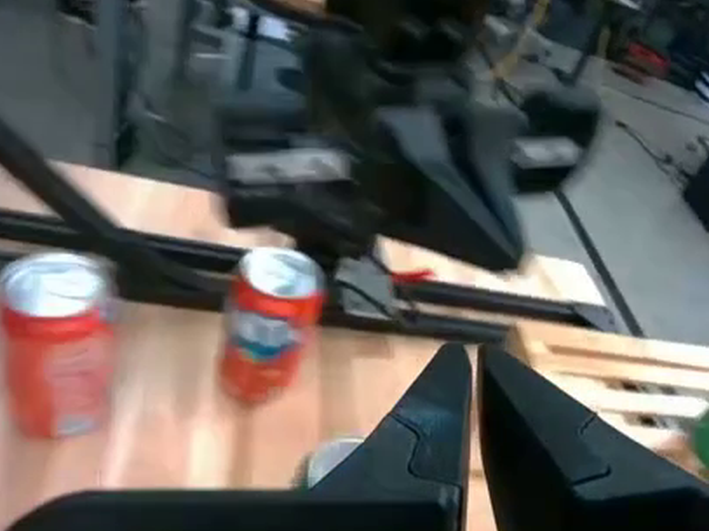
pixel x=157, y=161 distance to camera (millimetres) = 1776
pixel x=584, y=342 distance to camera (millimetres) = 381
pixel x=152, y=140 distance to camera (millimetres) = 1706
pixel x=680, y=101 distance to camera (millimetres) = 4837
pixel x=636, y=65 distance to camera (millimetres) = 4749
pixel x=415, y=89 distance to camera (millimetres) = 252
